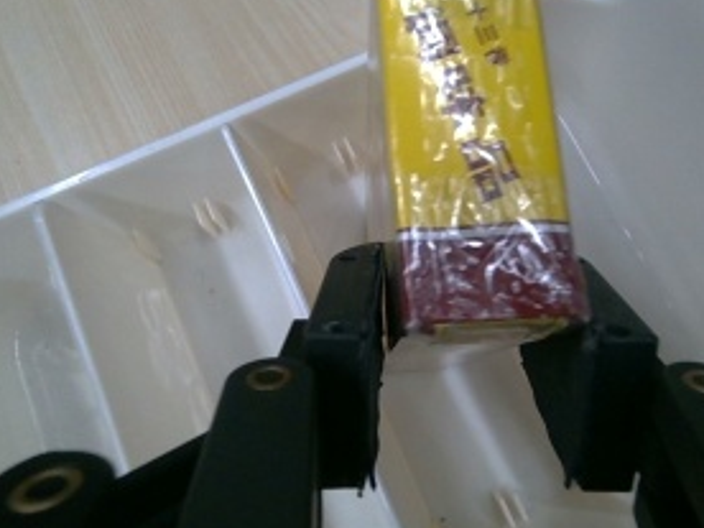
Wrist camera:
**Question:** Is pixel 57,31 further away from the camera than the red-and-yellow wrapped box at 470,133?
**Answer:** yes

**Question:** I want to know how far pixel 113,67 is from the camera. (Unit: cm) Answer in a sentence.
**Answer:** Seen from the camera, pixel 113,67 lies at a depth of 22.3 cm.

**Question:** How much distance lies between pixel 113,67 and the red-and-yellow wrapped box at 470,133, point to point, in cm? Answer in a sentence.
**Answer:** Measured in 3D, the distance from pixel 113,67 to the red-and-yellow wrapped box at 470,133 is 19.6 cm.

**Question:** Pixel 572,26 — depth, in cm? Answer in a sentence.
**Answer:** Pixel 572,26 lies at roughly 16.4 cm from the camera.

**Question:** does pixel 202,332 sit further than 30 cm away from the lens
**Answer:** no

